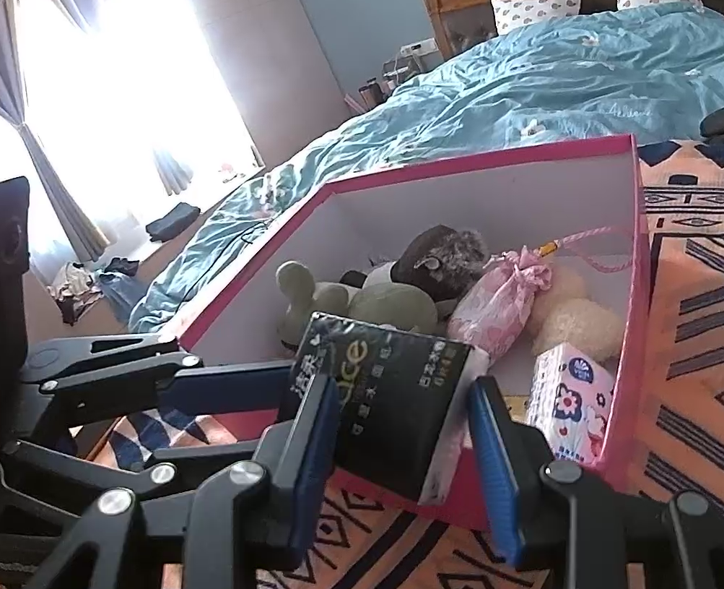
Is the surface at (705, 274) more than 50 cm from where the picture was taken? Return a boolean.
False

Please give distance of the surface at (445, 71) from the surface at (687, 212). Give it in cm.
155.4

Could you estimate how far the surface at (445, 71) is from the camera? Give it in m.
1.618

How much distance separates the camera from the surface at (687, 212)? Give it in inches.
12.0

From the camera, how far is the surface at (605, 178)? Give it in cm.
27.0

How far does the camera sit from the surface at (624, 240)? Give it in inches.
11.7

